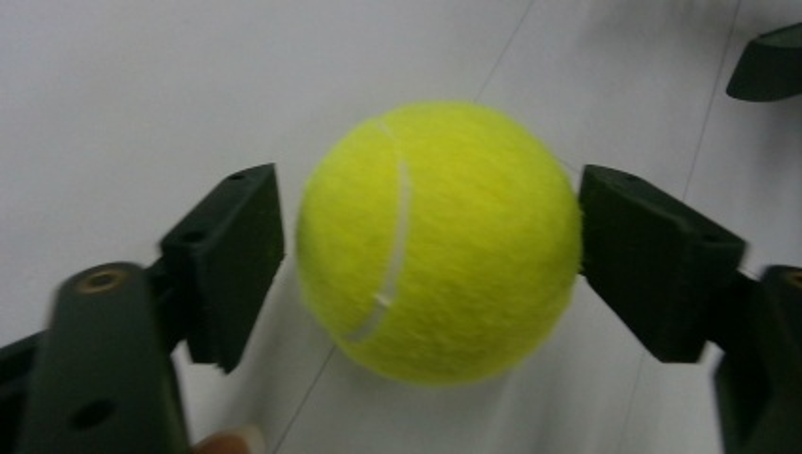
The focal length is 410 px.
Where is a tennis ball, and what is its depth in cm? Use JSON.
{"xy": [437, 246], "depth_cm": 7.7}
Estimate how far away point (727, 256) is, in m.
0.070
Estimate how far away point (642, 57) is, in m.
0.193
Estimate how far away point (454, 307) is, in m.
0.077
